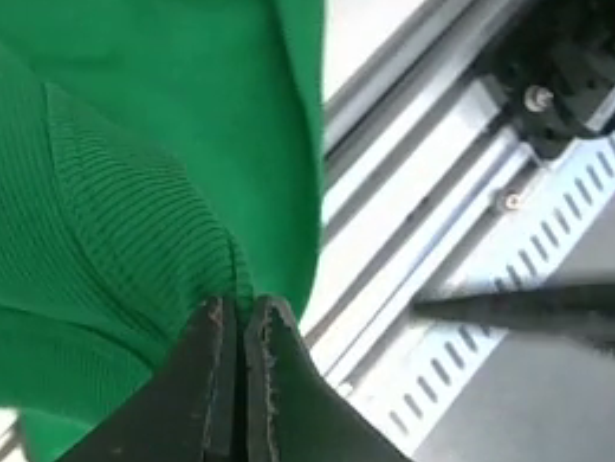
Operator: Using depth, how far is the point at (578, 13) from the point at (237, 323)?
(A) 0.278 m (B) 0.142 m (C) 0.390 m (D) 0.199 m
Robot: C
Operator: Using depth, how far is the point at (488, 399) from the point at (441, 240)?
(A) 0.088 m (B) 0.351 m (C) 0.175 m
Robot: A
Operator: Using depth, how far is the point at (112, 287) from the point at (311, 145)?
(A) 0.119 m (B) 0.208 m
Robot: B
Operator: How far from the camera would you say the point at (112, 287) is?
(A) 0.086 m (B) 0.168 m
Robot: B
